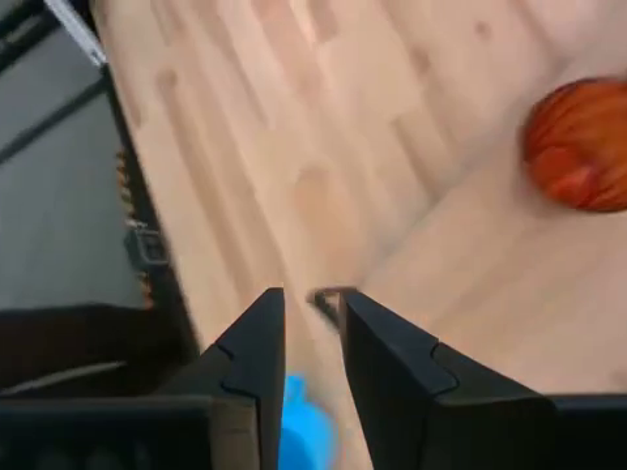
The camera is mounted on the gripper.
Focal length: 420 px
Input: Between the surface at x=281, y=109 and the surface at x=408, y=242, which is nearer the lens? Return JSON.
Output: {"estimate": "surface at x=408, y=242"}
Input: What's the camera's distance to the surface at x=77, y=110 in meters? Return JSON.
Output: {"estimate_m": 1.783}
Input: What is the depth value of the surface at x=144, y=109 in meters? Return JSON.
Output: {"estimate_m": 0.589}
Input: Say whether the surface at x=242, y=88 is located less than 1 m from the camera that shot this. Return JSON.
Output: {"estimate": true}
Input: How far from the camera would you say the surface at x=497, y=51 is in meters? Return JSON.
Output: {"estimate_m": 0.458}
Input: If I'm looking through this camera, how far away is the surface at x=444, y=333 in meters? Return JSON.
Output: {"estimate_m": 0.401}
